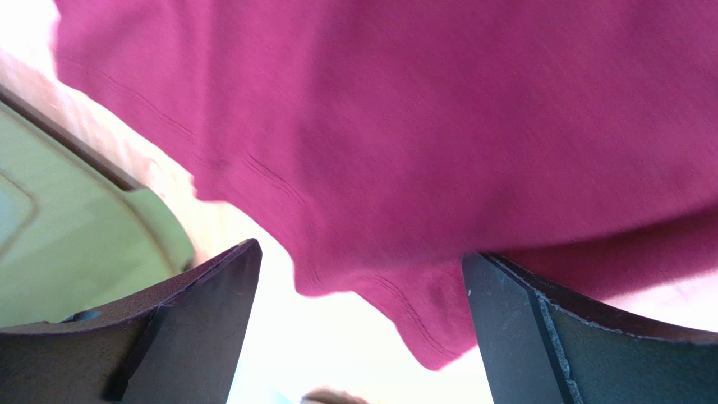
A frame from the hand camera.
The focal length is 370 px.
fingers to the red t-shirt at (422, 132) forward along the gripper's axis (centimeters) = 2.4
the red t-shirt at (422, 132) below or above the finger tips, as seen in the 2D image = above
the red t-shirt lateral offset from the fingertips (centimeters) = 2.2 right
